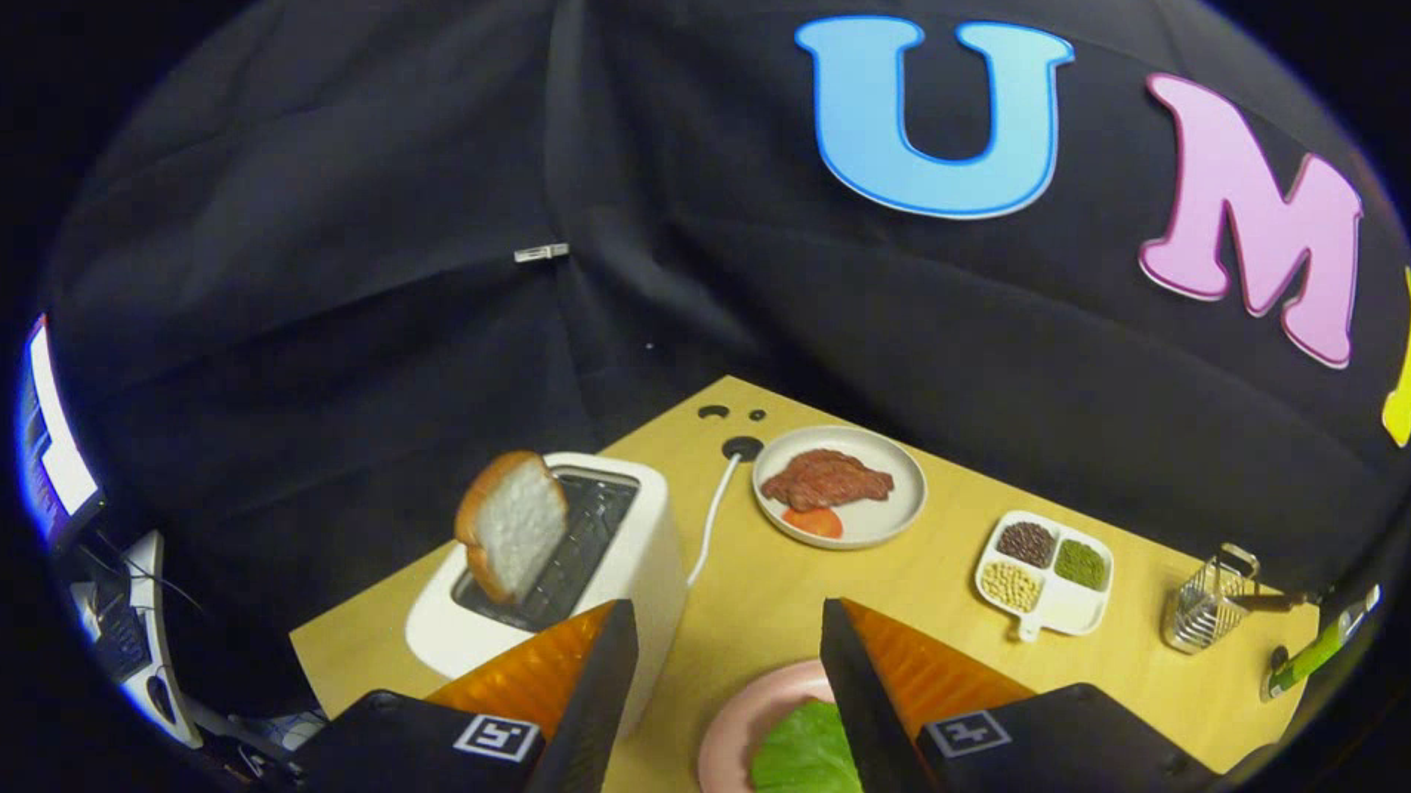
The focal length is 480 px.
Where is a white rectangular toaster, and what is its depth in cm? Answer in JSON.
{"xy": [650, 551], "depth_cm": 29.7}
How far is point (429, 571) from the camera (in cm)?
42.6
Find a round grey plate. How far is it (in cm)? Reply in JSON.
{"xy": [889, 514], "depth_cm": 51.1}
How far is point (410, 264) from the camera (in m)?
0.596
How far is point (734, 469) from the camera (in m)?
0.590
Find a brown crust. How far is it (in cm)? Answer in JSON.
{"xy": [475, 506], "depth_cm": 23.6}
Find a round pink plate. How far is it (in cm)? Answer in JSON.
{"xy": [723, 758], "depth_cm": 26.3}
